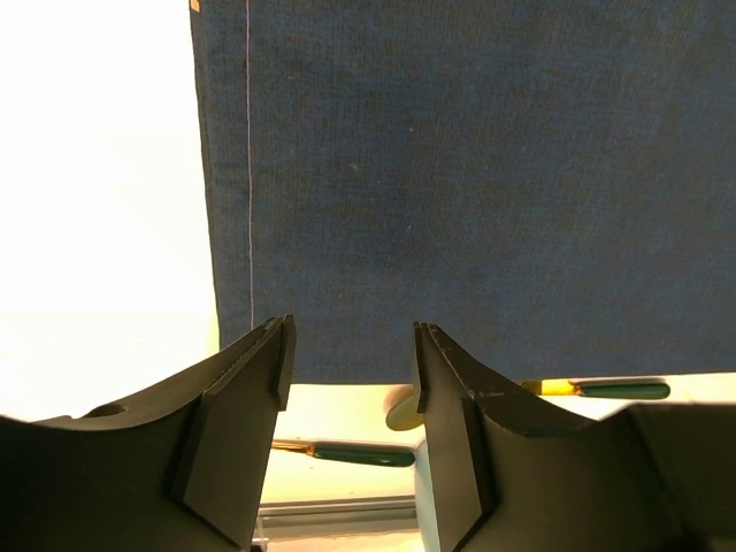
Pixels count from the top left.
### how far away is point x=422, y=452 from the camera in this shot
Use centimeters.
about 35.5 cm

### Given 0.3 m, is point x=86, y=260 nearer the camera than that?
yes

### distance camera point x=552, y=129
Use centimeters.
about 23.5 cm

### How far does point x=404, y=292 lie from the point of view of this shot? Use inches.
about 10.9 in

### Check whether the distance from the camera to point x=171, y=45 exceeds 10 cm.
yes

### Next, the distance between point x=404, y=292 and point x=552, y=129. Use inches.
about 4.8 in

